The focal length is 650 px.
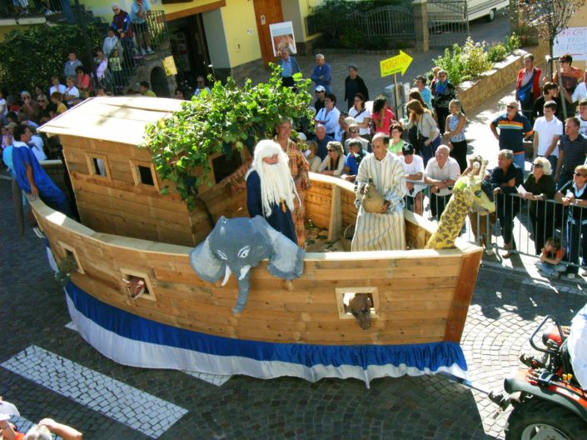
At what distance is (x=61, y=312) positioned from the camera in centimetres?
889

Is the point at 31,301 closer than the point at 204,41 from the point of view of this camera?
Yes

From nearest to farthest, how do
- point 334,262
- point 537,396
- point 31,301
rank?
point 537,396 → point 334,262 → point 31,301

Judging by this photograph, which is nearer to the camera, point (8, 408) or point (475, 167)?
point (8, 408)

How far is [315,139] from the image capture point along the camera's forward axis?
10594 millimetres

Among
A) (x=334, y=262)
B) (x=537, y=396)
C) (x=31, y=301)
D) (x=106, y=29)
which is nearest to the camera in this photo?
(x=537, y=396)

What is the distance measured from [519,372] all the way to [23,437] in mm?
4050

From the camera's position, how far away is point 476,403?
20.1 ft

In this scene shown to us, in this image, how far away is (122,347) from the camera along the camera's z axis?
743 cm

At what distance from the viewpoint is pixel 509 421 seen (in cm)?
523

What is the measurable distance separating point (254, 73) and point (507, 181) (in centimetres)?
1504

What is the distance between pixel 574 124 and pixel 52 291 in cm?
772

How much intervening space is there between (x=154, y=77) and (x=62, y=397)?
535 inches

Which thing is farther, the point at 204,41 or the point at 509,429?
the point at 204,41

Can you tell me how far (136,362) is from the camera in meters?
7.33

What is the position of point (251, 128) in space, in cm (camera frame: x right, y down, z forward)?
(-46, -98, 698)

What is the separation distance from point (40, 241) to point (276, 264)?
666 cm

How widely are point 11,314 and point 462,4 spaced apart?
18267 mm

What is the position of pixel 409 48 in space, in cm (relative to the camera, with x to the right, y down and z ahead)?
(391, -579, 2202)

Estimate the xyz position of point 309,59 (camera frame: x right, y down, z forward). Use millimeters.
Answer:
(564, -5716, 23219)

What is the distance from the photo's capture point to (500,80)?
17.0 m

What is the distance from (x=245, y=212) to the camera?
776 cm

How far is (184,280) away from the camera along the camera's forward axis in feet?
22.1
